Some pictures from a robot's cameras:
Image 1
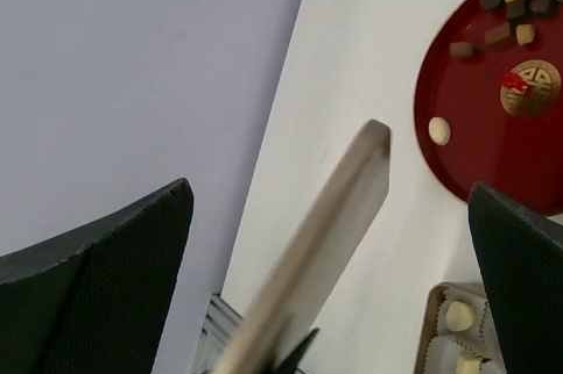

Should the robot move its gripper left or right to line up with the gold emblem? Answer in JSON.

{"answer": "right"}

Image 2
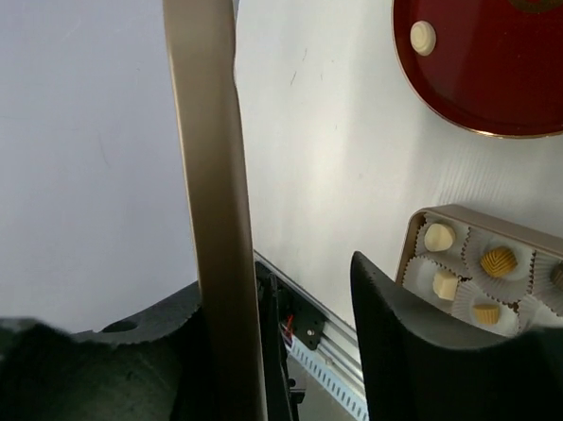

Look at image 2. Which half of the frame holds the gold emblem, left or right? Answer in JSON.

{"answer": "right"}

